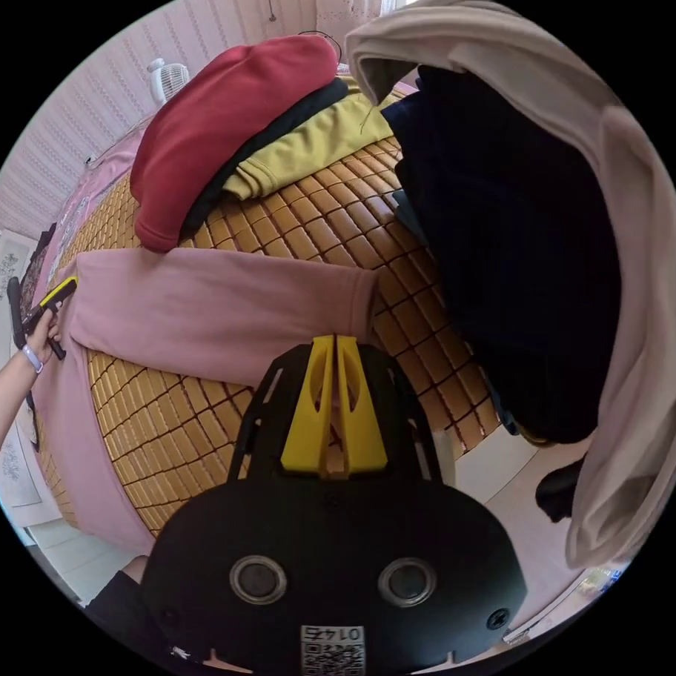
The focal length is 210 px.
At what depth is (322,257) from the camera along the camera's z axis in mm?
186

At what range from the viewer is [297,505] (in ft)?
0.139

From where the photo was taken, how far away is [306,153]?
0.207 metres

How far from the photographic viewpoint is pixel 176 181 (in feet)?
0.478

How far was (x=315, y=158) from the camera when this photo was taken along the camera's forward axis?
0.212 metres
